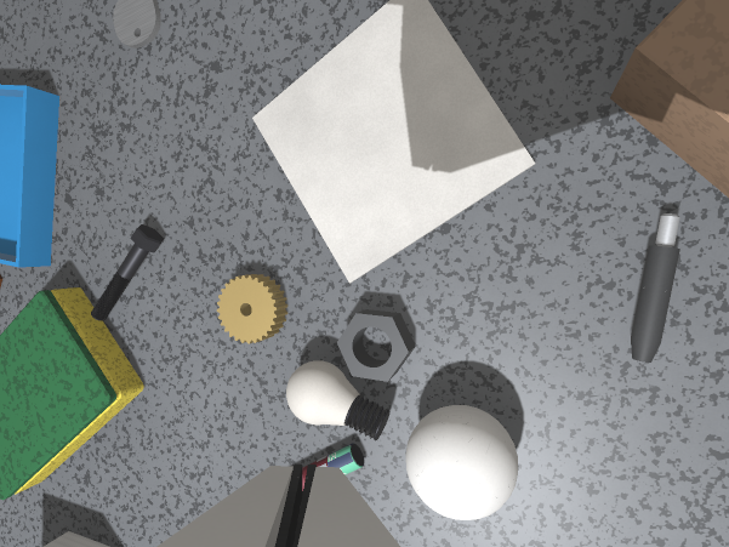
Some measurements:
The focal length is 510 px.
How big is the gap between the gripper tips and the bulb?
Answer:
Approximately 10.5 centimeters.
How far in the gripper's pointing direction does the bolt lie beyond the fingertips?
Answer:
Still 15.4 centimeters.
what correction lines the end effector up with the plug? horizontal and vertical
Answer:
Translate 10.8 centimeters right and 1.8 centimeters up.
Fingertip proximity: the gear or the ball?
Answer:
The ball.
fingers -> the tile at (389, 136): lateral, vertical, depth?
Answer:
2.1 centimeters right, 7.0 centimeters up and 12.9 centimeters forward to reach the tile at (389, 136).
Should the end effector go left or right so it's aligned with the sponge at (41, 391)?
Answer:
The answer is left.
